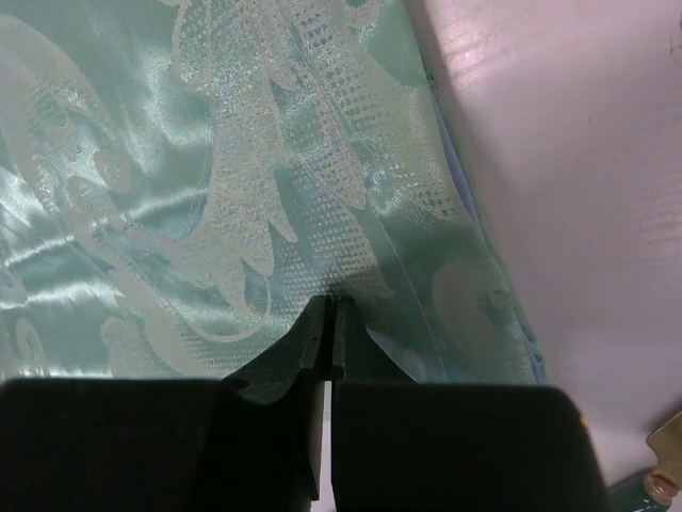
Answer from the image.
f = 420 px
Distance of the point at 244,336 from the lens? 6.8 inches
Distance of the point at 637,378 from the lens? 4.4 inches
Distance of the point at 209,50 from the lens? 4.6 inches
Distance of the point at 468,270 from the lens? 4.6 inches
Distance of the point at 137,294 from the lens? 7.8 inches
